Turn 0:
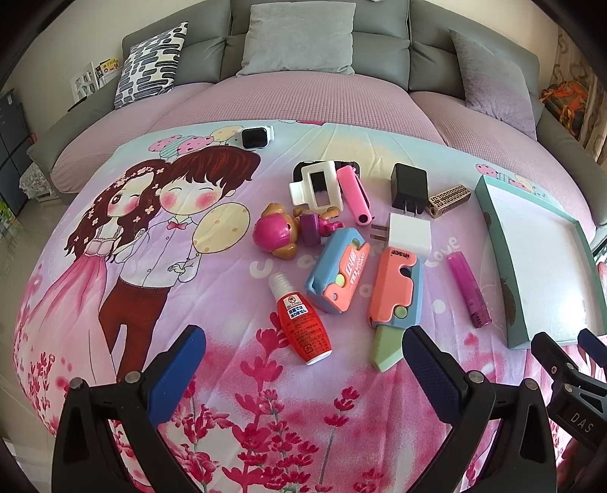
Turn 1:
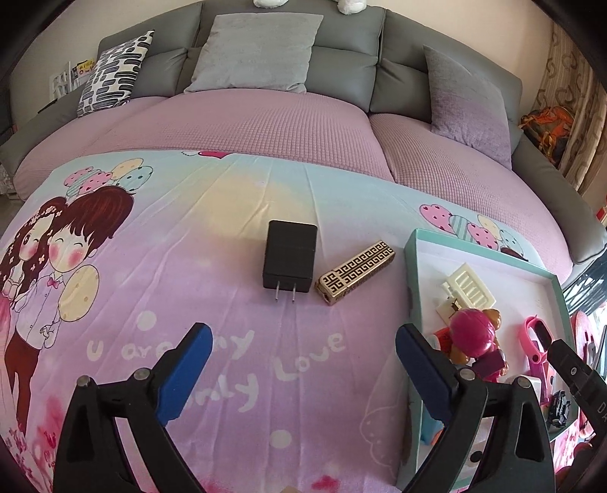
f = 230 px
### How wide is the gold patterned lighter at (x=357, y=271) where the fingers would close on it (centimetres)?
Around 2.2 cm

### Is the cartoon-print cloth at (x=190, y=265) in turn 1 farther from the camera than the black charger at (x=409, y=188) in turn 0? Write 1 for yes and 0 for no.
0

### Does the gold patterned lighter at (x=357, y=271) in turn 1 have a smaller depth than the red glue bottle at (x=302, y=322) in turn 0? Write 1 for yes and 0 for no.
0

